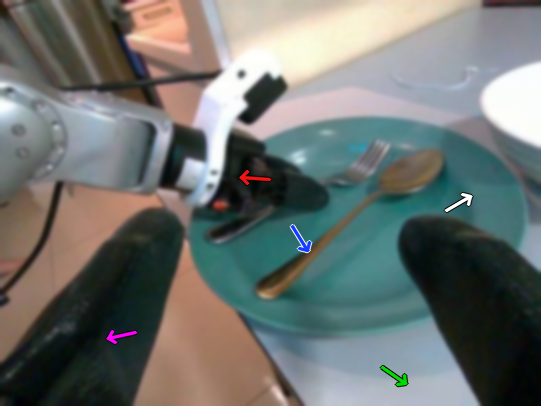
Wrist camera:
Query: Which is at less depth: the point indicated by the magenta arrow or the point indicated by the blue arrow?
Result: point indicated by the magenta arrow
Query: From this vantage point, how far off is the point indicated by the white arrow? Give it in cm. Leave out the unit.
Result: 22.5
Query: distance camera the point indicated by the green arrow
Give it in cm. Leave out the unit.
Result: 16.6
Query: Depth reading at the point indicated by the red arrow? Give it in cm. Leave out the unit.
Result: 23.2
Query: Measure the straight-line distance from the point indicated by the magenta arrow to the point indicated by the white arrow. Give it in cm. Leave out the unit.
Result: 23.1
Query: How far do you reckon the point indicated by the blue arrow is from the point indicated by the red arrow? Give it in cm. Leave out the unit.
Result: 6.6
